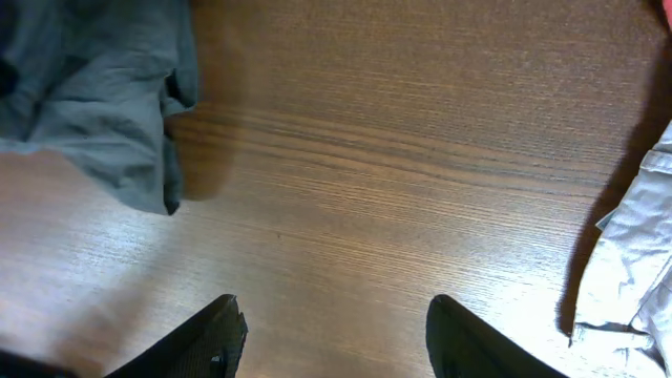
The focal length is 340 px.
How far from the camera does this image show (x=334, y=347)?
1.057 ft

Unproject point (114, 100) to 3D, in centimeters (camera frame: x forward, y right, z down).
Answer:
(25.9, -16.7, -6.7)

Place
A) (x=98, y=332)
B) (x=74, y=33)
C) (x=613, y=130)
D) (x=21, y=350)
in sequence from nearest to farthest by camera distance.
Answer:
(x=613, y=130), (x=74, y=33), (x=98, y=332), (x=21, y=350)

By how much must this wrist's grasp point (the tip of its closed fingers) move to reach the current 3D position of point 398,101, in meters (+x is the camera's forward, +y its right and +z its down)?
(0.163, 0.050, -0.101)

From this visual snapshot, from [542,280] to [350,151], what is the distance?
182 millimetres

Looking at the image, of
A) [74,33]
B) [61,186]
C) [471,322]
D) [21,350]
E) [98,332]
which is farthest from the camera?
[21,350]

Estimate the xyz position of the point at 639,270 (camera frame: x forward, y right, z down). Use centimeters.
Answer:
(22.3, 20.3, 5.4)

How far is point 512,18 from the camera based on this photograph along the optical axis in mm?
229

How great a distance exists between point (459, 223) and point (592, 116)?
11.6cm

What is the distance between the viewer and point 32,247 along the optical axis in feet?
1.264

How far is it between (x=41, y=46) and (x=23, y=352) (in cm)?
40.2

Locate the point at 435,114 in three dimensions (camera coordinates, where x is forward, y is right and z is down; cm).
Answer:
(25.5, 7.6, -5.5)

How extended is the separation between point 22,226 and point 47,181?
0.074m

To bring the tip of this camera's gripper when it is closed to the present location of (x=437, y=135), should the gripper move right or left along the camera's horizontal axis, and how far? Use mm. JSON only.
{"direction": "right", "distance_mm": 79}

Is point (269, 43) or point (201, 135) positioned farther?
point (201, 135)

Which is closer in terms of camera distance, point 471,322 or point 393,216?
point 471,322

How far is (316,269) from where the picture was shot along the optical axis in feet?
1.009

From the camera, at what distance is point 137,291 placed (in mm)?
364

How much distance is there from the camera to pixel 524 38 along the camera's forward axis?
0.230 m

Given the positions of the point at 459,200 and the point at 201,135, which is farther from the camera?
the point at 201,135

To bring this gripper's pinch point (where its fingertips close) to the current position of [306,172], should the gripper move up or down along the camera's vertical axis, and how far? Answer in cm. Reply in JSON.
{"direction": "up", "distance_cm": 4.8}

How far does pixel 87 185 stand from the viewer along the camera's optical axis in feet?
1.136

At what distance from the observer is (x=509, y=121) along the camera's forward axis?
24.4 cm

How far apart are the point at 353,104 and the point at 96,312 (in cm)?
37.4

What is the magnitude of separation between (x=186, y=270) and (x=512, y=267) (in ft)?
0.983

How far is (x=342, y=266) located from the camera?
0.987 ft

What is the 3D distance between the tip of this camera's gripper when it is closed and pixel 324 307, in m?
0.232
